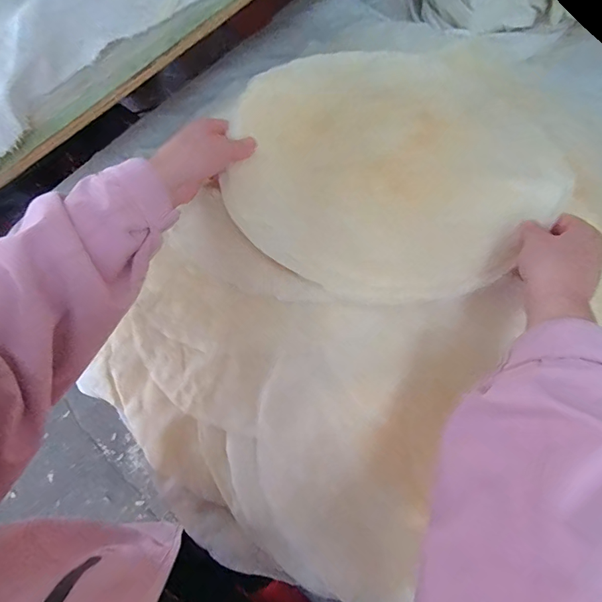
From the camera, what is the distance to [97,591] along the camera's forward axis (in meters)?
0.24

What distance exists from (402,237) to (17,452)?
0.36 meters

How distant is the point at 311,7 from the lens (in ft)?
2.28

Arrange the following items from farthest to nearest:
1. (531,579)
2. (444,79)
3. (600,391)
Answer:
(444,79), (600,391), (531,579)

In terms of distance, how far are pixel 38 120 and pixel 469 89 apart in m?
0.51

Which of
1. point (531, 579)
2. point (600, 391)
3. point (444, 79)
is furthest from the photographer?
point (444, 79)

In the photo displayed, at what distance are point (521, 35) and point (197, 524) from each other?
80.8cm

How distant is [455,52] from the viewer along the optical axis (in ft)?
1.87

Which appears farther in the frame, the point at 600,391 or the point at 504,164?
the point at 504,164

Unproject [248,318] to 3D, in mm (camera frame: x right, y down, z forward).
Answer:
(-53, 18, 396)

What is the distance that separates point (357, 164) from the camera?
432 millimetres

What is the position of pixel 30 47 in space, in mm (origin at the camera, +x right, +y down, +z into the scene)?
(-266, -250, 391)

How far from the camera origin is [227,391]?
386mm

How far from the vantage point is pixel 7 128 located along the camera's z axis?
1.301 feet

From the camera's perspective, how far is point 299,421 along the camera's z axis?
1.250 feet

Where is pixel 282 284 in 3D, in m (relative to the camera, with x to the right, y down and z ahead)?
(-0.019, -0.016, 0.397)

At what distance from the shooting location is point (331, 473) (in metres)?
0.38

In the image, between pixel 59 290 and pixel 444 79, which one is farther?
pixel 444 79

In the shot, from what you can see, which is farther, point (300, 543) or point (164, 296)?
point (164, 296)

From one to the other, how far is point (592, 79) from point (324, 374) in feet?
2.08

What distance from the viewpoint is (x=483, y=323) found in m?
0.38

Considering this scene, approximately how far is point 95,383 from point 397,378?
0.32 metres

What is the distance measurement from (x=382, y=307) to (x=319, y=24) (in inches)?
21.90
